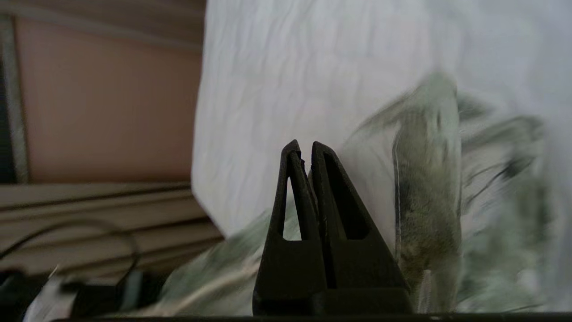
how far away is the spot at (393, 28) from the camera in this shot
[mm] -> Around 347 millimetres.
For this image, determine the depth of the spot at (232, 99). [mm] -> Around 714 millimetres.
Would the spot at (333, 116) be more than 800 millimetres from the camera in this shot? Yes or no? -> No.
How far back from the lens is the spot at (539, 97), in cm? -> Around 23.3 centimetres.
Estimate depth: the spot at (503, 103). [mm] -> Around 251 millimetres.
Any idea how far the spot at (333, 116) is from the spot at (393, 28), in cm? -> Around 13.8 centimetres.
